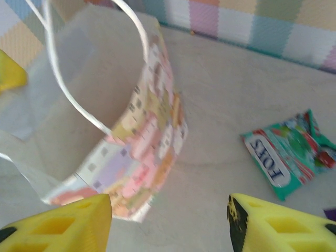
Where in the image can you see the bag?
[136, 152]

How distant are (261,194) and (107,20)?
14.52 inches

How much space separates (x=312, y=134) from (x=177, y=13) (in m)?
0.473

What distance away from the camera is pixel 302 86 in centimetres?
44.7

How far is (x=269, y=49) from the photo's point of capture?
1.681ft

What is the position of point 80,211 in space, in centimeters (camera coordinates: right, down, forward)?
(-3.1, 3.0, 7.3)

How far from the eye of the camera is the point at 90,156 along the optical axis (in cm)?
15.4

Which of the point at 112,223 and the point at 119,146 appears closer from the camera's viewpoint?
the point at 119,146

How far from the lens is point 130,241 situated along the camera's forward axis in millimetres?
365

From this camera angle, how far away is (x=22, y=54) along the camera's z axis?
51.9 centimetres

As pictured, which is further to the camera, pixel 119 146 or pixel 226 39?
pixel 226 39

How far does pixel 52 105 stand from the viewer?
0.839ft

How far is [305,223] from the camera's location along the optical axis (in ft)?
0.210

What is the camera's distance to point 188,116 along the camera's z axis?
0.464 metres

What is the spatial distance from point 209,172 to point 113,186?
23.4 cm

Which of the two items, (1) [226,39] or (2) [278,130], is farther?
(1) [226,39]

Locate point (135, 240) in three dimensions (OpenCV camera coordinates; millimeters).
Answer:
(-53, 202, 364)

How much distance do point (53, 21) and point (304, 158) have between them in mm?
658
